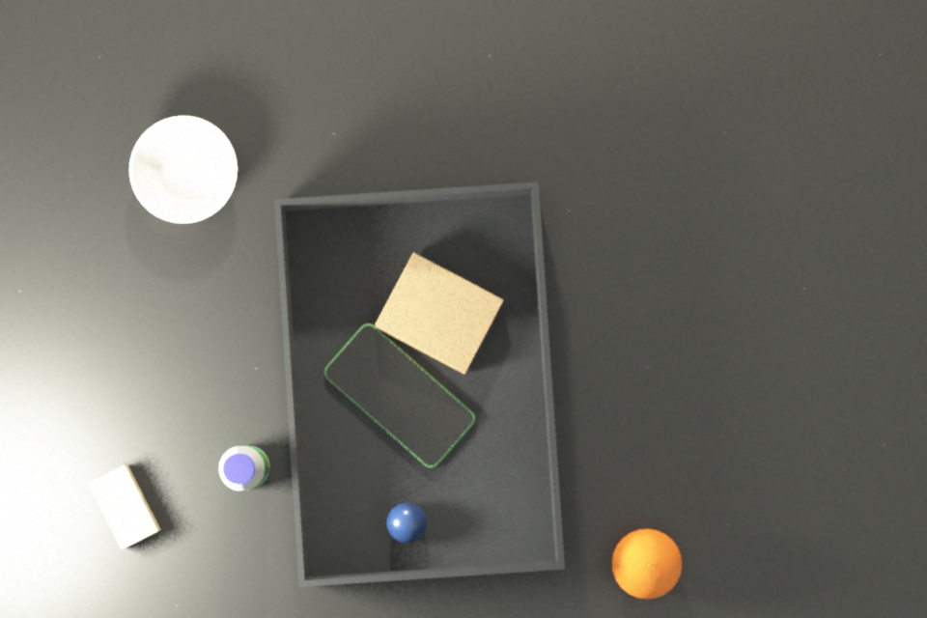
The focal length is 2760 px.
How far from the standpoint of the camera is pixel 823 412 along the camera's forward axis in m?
2.774

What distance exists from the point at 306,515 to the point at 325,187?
33.0 cm

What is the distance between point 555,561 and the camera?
2735 mm

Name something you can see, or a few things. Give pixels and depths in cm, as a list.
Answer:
- phone (399, 395): 276.2 cm
- bowl (182, 169): 277.9 cm

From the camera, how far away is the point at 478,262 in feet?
9.109

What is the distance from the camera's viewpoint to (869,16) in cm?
279.2

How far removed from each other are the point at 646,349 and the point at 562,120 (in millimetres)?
246

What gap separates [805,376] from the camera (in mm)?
2775

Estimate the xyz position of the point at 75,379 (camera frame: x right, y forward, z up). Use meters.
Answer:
(-0.390, 2.773, -0.071)

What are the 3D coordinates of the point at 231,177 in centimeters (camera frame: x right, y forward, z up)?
(-23.2, 275.6, 13.2)

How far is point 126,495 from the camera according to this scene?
273.8 cm

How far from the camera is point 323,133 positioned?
2.785 meters

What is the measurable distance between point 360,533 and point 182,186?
1.286 feet

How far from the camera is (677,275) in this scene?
277.9cm

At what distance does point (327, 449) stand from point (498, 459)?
17.2 cm
